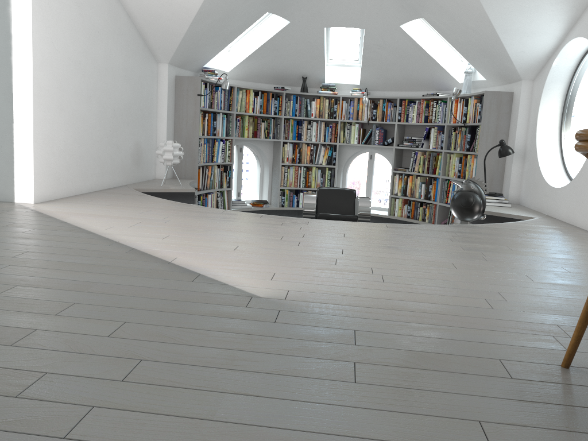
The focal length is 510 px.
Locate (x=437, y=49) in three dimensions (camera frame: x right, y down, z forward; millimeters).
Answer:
(2017, -2190, 7164)

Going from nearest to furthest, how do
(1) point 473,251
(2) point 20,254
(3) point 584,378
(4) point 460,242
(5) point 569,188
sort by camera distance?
(3) point 584,378 < (2) point 20,254 < (1) point 473,251 < (4) point 460,242 < (5) point 569,188

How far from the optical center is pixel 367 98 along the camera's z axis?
7.88 m

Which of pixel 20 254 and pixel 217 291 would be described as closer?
pixel 217 291

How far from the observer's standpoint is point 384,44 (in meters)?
7.41

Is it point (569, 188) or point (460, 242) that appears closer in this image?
point (460, 242)

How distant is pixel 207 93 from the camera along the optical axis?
703 cm

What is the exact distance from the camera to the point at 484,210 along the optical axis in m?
4.94

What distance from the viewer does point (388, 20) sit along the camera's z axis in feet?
22.8

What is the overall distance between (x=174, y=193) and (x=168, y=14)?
1.93m

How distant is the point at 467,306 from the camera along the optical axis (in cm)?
214

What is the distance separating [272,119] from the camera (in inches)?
322

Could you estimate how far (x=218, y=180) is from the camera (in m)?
7.57

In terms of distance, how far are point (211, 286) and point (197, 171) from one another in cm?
484

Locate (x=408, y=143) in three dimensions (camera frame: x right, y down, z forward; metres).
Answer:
(1.79, -0.96, 7.93)

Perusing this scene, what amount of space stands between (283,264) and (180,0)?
3.70m

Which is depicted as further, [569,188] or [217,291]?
[569,188]

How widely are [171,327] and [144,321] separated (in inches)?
4.1

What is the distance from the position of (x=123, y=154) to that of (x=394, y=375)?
4837 millimetres

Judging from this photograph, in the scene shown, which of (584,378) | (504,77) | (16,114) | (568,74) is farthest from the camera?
(504,77)

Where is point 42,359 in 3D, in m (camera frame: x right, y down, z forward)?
(-0.71, 0.44, 1.44)

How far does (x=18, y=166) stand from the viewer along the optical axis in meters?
4.07

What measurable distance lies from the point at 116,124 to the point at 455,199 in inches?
141
